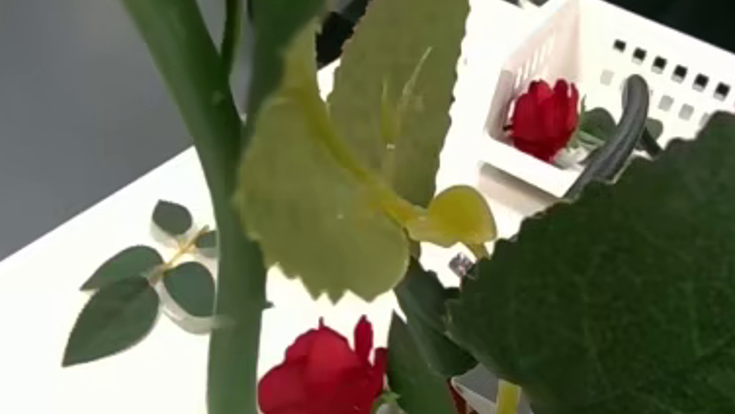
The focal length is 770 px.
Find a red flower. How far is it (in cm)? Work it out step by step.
Location: (540, 118)
Endpoints: (512, 99), (575, 131)
Span in pixels = sqrt((575 - 512)^2 + (131 - 99)^2) = 71 px
True span: about 7.0 cm
Distance from the camera = focal length * true span / span in pixels = 770 * 7.0 / 71 = 75.9 cm
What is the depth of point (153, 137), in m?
1.885
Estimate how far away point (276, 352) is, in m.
0.518
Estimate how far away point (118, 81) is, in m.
2.053
